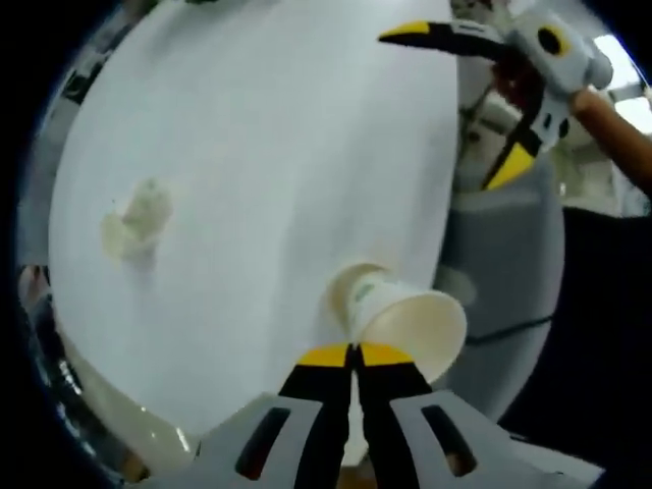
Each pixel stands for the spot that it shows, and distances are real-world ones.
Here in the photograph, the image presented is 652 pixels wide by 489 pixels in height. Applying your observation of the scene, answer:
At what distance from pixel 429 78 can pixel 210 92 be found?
375 millimetres

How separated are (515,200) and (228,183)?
0.418m

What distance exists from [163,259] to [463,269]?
474mm

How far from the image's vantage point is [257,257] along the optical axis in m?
0.266

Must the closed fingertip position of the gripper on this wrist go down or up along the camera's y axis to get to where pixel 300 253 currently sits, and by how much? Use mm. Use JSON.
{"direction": "up", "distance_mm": 48}

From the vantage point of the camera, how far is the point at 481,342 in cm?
25.8

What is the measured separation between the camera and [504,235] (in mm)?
267

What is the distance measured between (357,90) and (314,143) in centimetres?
11.5

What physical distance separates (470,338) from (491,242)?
0.495 feet

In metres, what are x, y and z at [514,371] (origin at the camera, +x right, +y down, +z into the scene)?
(0.233, 0.169, 0.201)

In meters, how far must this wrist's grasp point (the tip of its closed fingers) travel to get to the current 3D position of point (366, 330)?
0.019

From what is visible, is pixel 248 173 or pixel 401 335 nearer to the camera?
pixel 401 335

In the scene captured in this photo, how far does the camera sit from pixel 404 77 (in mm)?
270

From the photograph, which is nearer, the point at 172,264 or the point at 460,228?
the point at 172,264

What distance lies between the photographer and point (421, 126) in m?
0.282

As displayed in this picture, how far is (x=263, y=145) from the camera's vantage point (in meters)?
0.253

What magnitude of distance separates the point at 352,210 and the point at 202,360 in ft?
1.110

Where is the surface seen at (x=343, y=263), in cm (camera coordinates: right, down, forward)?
(-0.6, 1.6, 28.3)

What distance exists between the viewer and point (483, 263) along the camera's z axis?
29.1cm

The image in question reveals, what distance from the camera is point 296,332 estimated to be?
28.2 cm

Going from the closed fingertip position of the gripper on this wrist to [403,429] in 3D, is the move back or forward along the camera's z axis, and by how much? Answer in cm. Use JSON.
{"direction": "back", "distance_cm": 8.0}

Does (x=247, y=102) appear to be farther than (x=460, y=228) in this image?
No

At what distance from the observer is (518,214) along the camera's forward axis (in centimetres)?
25.0

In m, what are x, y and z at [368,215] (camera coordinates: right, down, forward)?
(0.026, -0.046, 0.282)

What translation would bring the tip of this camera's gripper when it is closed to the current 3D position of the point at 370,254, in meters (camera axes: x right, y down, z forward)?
(0.032, -0.046, 0.163)
